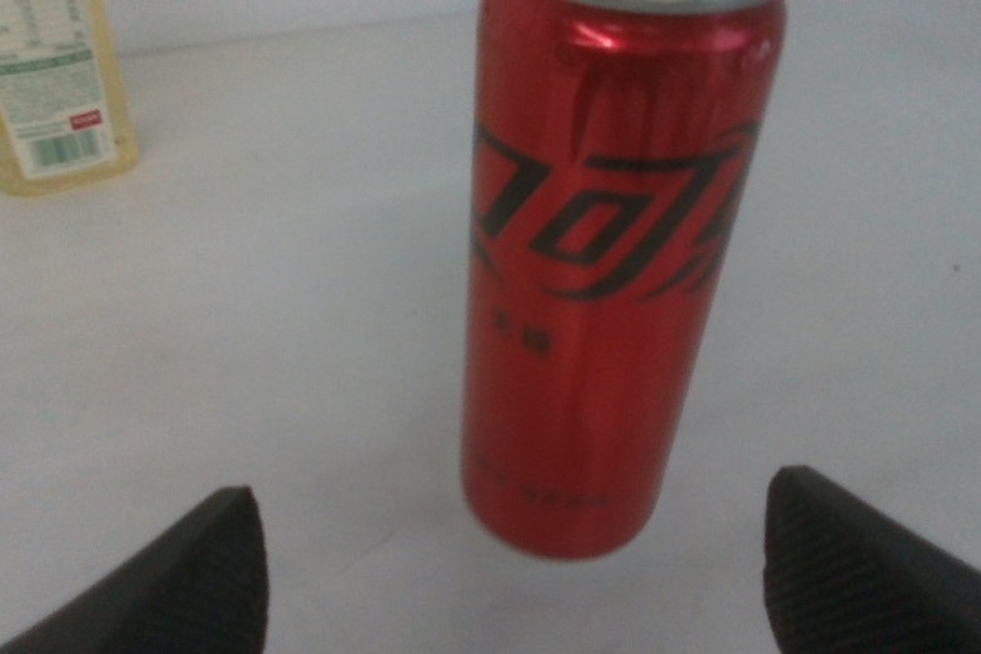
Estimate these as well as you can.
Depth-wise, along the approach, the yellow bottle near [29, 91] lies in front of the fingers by 243 millimeters.
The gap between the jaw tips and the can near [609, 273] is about 63 millimeters.
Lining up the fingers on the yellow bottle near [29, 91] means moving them 189 millimeters left and 42 millimeters up.
